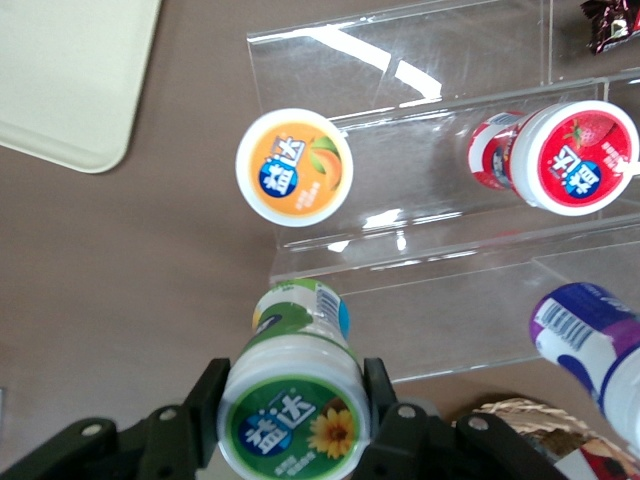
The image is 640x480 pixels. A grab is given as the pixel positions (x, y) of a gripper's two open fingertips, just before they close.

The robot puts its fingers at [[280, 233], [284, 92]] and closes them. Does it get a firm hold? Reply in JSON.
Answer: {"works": true}

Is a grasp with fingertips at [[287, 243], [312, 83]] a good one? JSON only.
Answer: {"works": true}

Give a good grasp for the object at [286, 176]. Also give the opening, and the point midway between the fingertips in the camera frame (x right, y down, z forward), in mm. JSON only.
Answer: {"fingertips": [[242, 114], [347, 215]], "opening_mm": 77, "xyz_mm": [-15, -40, 207]}

